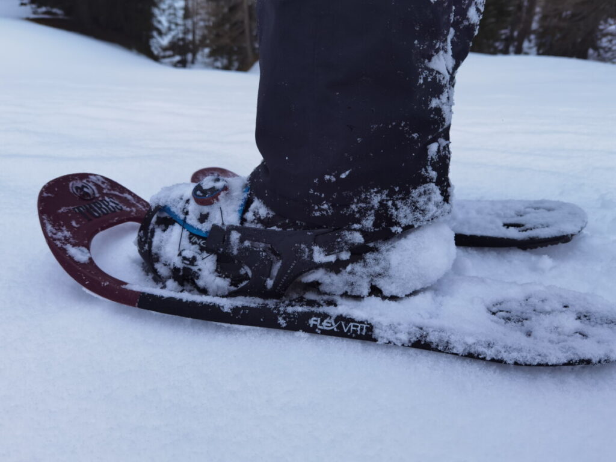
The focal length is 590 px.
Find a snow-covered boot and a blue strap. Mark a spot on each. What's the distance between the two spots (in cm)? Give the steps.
Snow-covered boot: pixel (276, 247), depth ~ 54.9 cm
Blue strap: pixel (200, 231), depth ~ 58.1 cm
Gap across the image ~ 7.8 cm
Depth gap = 58.1 - 54.9 = 3.2 cm
Total distance = sqrt(gap across the image**2 + depth gap**2) = sqrt(7.8**2 + 3.2**2) = 8.4 cm
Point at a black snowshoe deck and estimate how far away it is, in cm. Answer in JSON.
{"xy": [375, 320], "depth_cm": 52.0}
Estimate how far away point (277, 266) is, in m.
0.554
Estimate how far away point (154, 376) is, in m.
0.486
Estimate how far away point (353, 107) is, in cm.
50.7
